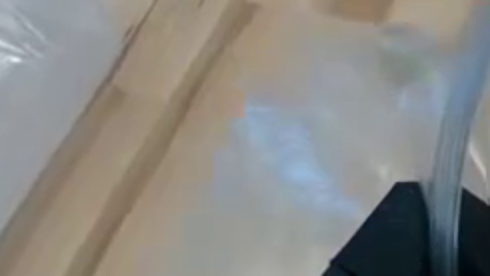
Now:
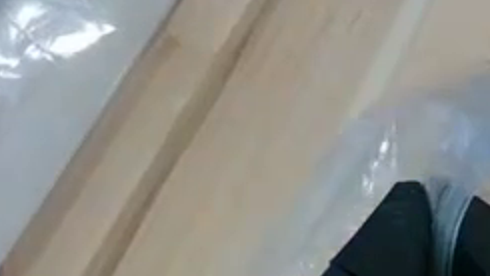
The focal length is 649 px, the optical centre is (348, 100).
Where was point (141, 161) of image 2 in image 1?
[92, 209]
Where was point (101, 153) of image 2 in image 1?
[50, 201]
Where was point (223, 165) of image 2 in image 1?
[174, 213]
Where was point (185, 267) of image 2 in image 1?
out of view
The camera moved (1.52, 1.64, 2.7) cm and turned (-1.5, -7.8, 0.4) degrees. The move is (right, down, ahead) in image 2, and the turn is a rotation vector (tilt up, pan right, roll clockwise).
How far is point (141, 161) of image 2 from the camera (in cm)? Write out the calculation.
In image 1: (92, 209)
Lens distortion: small
With the camera's turn undone = (92, 209) rotated by (1.5, 7.8, -0.4) degrees = (191, 189)
Shift in x = 191 − 141 = 50 px
Pixels from centre = 191 − 348 = -157 px
Depth = (focal length × move right − pixels from centre × move ahead) ÷ shift = (649 × 1.52 − (-157) × 2.7) ÷ 50 = (986.48 − (-423.9)) ÷ 50 = 1410.38 ÷ 50 = 28.2 cm
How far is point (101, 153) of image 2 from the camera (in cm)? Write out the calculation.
In image 1: (50, 201)
Lens distortion: small
With the camera's turn undone = (50, 201) rotated by (1.5, 7.8, -0.4) degrees = (153, 181)
Shift in x = 153 − 101 = 52 px
Pixels from centre = 153 − 348 = -195 px
Depth = (focal length × move right − pixels from centre × move ahead) ÷ shift = (649 × 1.52 − (-195) × 2.7) ÷ 52 = (986.48 − (-526.5)) ÷ 52 = 1512.98 ÷ 52 = 29.1 cm
